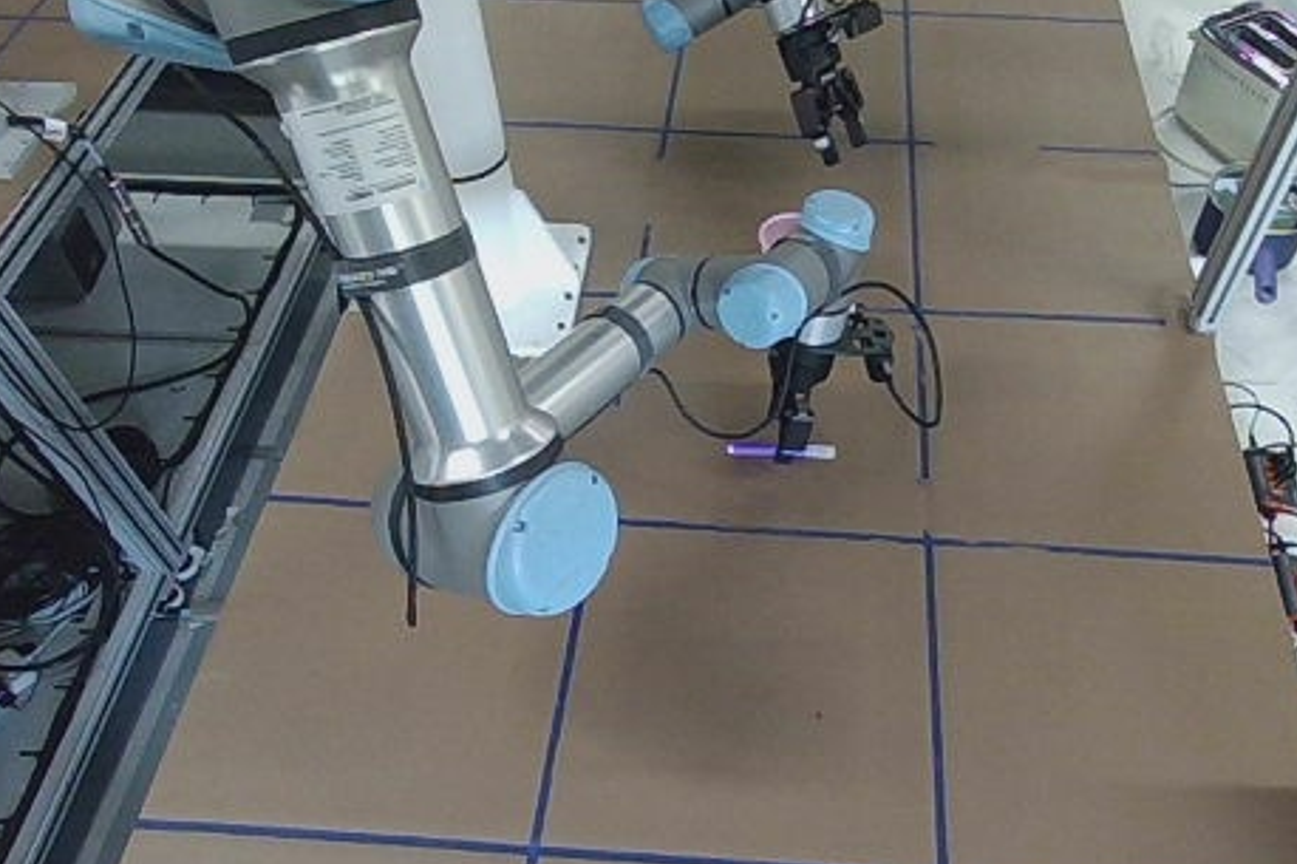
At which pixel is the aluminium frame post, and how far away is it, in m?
(1295, 157), 1.202 m
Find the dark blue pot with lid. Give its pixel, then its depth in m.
(1284, 247), 1.647 m
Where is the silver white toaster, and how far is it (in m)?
(1241, 60), 1.772 m
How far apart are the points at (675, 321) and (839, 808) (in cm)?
51.8
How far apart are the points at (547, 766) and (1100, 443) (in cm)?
79.6
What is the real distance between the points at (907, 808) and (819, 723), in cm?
12.6
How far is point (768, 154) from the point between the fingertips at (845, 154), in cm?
29.4
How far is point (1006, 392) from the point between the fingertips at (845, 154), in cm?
39.5
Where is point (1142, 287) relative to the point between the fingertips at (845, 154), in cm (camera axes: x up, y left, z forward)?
-16.3, -43.5, 7.2
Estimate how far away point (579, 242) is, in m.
1.53
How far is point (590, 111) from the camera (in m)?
1.75
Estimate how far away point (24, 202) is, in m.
1.67
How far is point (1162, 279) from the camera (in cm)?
150.5
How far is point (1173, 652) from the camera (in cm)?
115.4
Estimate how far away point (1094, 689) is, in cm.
113.2
